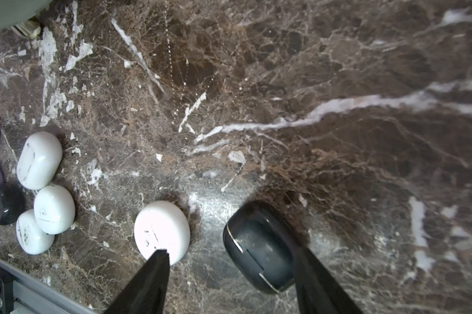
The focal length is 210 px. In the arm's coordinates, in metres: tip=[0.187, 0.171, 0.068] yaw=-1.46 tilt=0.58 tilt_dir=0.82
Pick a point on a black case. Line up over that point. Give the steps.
Black case: pixel (262, 247)
Spot straight below the gripper: (255, 226)
Offset right in the image ≈ 0.006 m
Offset up in the image ≈ -0.012 m
Image right, in the arm's axes = (cos(yaw), sin(yaw)) = (cos(-1.46), sin(-1.46)) = (0.111, -0.994)
Image up, in the arm's axes = (-sin(yaw), cos(yaw)) = (0.994, 0.111)
Move = offset right · image right + offset up · image up = 0.006 · (0.111, -0.994) + (-0.012) · (0.994, 0.111) = (-0.011, -0.007) m
Goal = tip + move = (0.187, 0.171) + (-0.011, -0.007) = (0.176, 0.164) m
Length of the move = √((-0.011)² + (-0.007)²) = 0.013 m
Lined up to begin with (within 0.02 m)? 0.013 < 0.02, so yes
